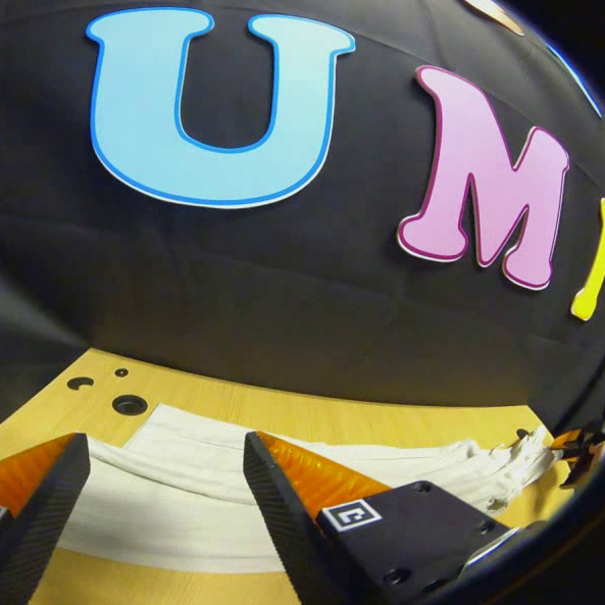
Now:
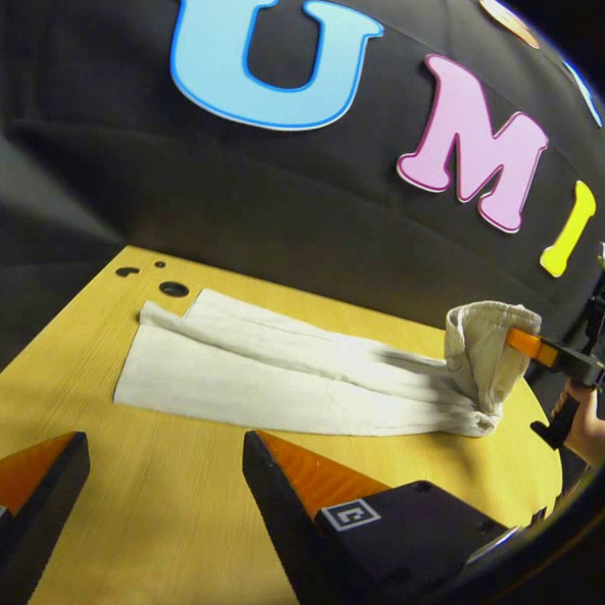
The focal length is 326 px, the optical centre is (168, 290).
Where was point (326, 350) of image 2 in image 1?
hidden
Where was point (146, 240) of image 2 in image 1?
[109, 342]
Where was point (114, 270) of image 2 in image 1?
[67, 381]
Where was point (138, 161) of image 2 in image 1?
[79, 257]
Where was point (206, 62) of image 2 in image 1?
[133, 126]
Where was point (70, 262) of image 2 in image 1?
[29, 364]
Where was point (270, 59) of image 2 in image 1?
[213, 108]
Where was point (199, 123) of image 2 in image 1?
[138, 211]
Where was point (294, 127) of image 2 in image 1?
[256, 201]
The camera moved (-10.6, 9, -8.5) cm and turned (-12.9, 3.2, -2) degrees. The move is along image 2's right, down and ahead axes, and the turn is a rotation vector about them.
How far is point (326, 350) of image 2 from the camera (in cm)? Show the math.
Match in image 1: hidden, so can't triangulate
Estimated depth ≈ 49.3 cm
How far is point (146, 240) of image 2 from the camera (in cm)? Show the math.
Match in image 1: (109, 342)
Lens distortion: too large to triangulate
Estimated depth ≈ 67.6 cm
